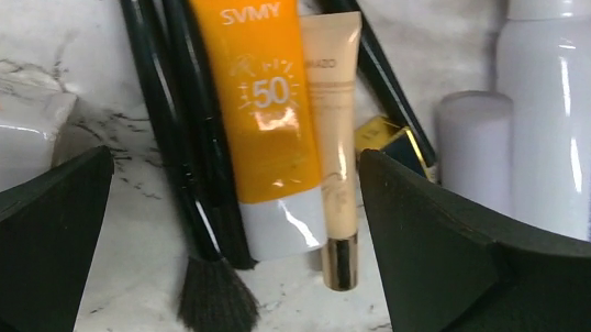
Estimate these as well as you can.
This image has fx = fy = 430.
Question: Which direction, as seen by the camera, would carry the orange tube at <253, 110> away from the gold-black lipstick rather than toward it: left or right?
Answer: left

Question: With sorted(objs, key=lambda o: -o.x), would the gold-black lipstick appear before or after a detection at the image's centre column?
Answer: before

